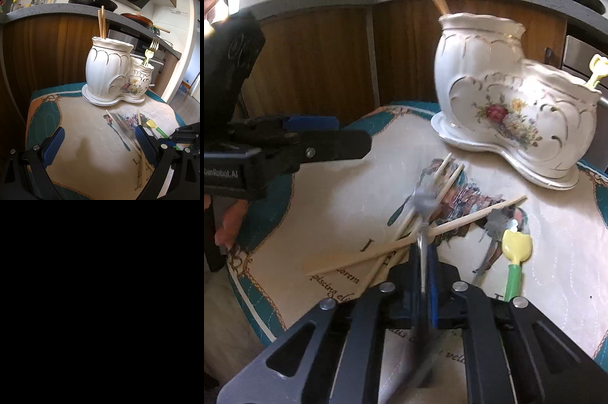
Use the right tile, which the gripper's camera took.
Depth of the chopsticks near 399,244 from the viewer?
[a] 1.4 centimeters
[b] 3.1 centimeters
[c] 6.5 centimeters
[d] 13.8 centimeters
[d]
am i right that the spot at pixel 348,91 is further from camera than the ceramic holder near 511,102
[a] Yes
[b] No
[a]
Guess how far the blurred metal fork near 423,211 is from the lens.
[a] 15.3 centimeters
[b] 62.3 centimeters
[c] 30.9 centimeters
[a]
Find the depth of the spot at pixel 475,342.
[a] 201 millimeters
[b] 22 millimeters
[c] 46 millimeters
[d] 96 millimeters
[c]
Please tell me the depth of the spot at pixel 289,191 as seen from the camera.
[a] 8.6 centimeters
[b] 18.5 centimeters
[b]
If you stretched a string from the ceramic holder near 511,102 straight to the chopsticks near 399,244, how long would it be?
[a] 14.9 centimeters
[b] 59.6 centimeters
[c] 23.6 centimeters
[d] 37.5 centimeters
[a]
